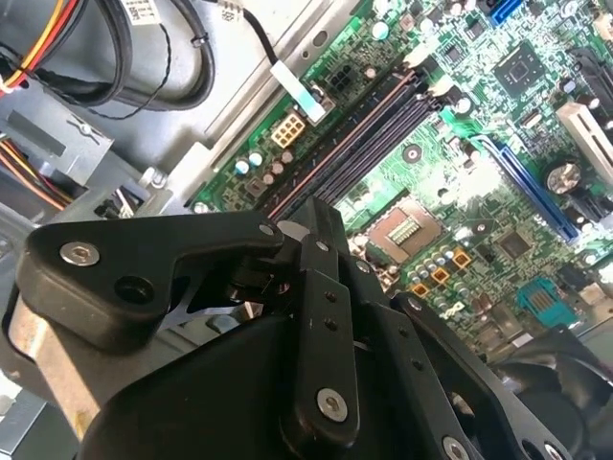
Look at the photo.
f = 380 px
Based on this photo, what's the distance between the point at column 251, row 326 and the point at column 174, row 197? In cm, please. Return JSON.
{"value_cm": 19.2}
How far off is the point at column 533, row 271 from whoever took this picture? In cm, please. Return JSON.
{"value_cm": 27.9}
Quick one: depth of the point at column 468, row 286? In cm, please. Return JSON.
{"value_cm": 28.1}
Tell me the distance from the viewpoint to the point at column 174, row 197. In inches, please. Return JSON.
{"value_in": 10.0}
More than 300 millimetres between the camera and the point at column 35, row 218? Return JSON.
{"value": false}
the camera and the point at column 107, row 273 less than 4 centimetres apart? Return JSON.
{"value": false}
